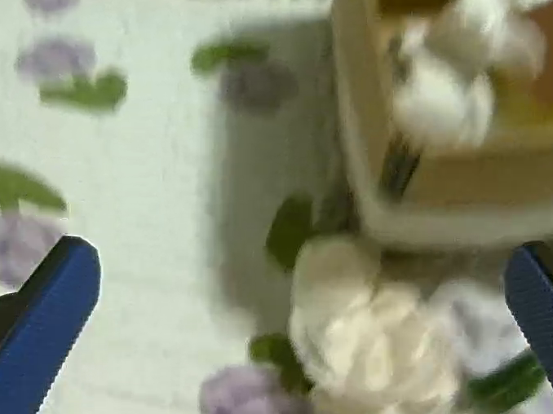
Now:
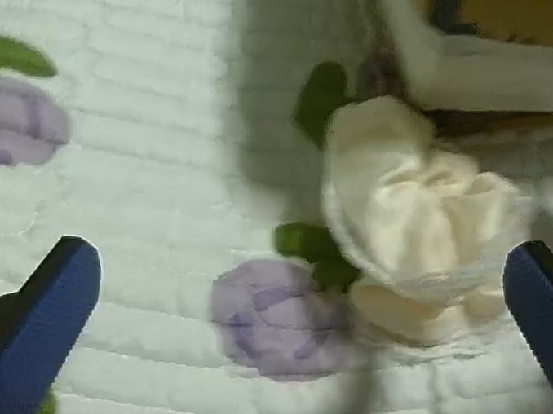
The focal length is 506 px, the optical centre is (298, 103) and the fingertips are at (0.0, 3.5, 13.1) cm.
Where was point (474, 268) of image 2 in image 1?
[407, 383]
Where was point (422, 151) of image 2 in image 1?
[370, 286]
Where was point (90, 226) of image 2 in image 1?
[100, 338]
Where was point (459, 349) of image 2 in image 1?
out of view
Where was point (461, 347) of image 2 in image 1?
out of view
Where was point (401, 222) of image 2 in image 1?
[349, 348]
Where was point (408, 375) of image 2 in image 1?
out of view
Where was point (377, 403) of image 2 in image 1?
out of view
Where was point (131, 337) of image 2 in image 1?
out of view
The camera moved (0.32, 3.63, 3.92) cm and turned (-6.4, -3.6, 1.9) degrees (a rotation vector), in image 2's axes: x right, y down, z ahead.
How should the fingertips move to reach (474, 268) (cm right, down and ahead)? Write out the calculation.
Same point in image 1: (407, 383)
Lens distortion: too large to triangulate
Estimated depth ≈ 12.8 cm
Right of the camera ≈ 4.8 cm
Down from the camera ≈ 4.6 cm
From the fingertips = (right, down, depth) - fingertips = (4.8, 4.6, 12.8) - (0.0, 3.5, 13.1) = (4.8, 1.1, -0.3) cm
Would the fingertips close on that exact spot? maybe
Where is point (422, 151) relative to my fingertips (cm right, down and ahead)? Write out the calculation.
Same point in image 1: (370, 286)
Lens distortion: too large to triangulate
Estimated depth ≈ 16.2 cm
Right of the camera = (x - centre x) * depth / focal length = (422 - 298) * 16.2 / 506 = 4.0 cm
Down from the camera = (y - centre y) * depth / focal length = (151 - 103) * 16.2 / 506 = 1.5 cm
From the fingertips = (right, down, depth) - fingertips = (4.0, 1.5, 16.2) - (0.0, 3.5, 13.1) = (4.0, -2.0, 3.1) cm
Would the fingertips close on that exact spot? no
